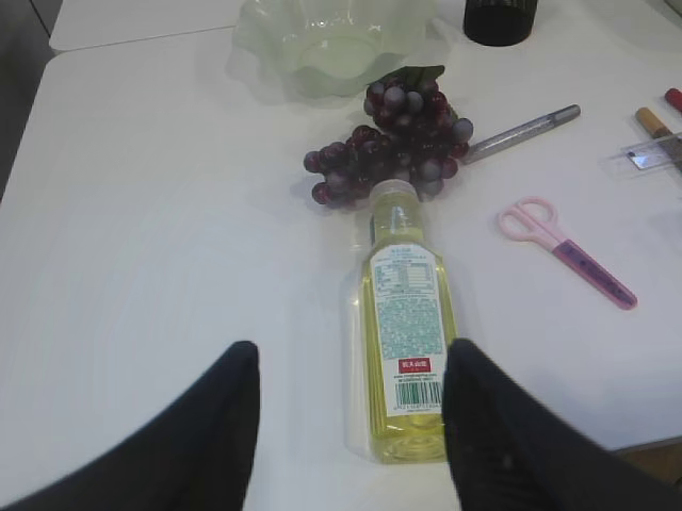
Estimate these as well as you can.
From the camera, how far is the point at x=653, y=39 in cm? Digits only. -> 59.1
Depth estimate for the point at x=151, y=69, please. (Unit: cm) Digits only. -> 62.7
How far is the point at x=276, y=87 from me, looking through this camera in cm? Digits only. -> 58.7
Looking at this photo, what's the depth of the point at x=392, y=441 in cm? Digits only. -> 29.7
